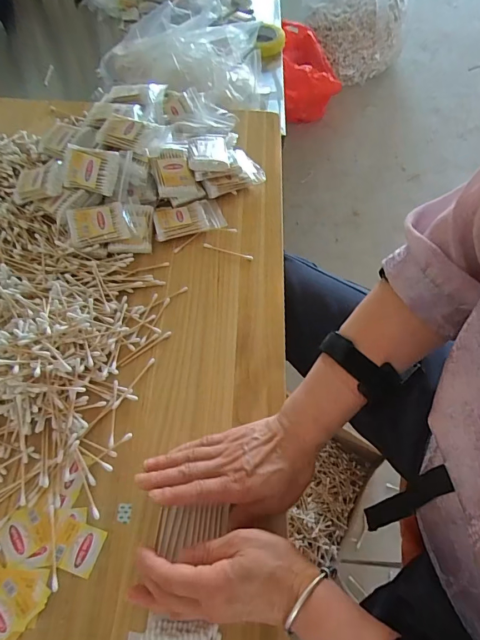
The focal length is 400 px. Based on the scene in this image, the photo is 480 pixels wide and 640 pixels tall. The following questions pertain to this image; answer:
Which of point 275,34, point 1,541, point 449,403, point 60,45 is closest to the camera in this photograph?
point 449,403

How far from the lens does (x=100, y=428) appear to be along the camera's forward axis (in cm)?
42.3

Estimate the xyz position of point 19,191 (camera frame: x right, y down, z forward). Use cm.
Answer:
(-30.9, -18.0, 55.9)

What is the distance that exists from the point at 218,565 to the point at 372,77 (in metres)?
1.701

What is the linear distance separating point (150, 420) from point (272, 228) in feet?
1.090

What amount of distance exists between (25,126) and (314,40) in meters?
1.199

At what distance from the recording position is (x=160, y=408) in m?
0.441

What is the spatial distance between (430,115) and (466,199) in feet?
4.737

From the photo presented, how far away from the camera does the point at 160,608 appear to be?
327mm

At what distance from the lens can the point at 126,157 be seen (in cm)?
54.8

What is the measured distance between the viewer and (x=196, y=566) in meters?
0.317

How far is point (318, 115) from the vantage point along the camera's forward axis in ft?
4.596

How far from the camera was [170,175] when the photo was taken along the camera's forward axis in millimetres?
555

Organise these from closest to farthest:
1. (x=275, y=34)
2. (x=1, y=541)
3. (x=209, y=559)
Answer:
1. (x=209, y=559)
2. (x=1, y=541)
3. (x=275, y=34)

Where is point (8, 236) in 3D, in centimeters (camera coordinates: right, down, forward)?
(-31.0, -11.1, 53.2)

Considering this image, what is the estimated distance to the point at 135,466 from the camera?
16.08 inches

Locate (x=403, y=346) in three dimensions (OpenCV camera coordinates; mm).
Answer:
(139, 22, 337)

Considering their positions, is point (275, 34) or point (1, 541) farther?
point (275, 34)

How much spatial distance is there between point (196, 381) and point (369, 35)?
1.548 metres

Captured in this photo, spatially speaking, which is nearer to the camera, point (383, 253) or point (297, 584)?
point (297, 584)

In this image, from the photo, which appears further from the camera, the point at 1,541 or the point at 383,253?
the point at 383,253

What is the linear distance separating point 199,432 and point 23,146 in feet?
1.678

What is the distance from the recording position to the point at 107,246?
1.732 ft
